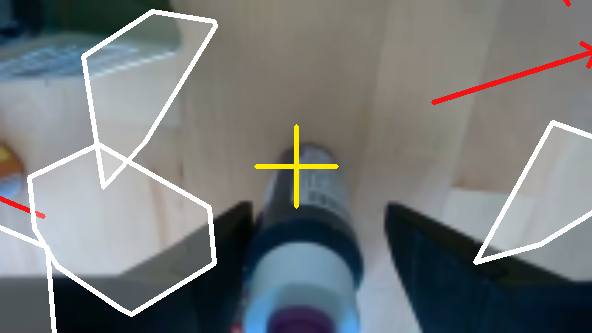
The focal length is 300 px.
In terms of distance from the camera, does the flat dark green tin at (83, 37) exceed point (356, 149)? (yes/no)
no
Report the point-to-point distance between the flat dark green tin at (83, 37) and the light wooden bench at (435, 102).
around 0.138 m
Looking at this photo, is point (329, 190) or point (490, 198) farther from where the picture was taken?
point (490, 198)
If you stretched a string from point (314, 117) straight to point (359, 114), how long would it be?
around 0.022 m
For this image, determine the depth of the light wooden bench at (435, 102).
around 0.142 m
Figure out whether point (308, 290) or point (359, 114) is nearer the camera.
point (308, 290)
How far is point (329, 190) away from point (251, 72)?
around 0.072 m
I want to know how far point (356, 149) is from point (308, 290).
around 0.096 m
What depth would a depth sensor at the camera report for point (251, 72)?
around 0.142 m
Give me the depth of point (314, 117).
around 0.147 m
